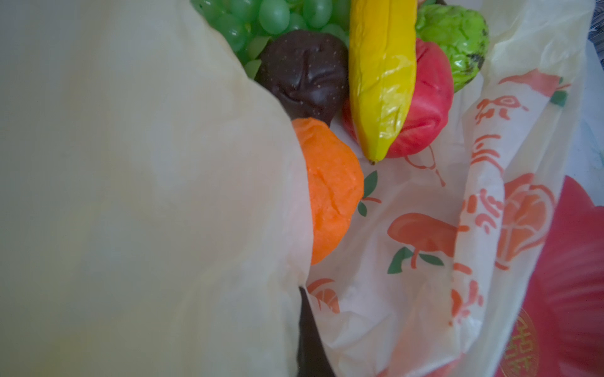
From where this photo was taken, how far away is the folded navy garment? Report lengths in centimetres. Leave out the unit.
no folded navy garment in this image

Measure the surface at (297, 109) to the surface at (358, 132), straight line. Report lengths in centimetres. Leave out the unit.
3.5

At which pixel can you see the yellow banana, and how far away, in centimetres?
(379, 81), 10.2 centimetres

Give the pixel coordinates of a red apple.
(428, 107)

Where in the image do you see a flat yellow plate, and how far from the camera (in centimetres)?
not visible

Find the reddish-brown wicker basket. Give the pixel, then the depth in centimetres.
no reddish-brown wicker basket in view

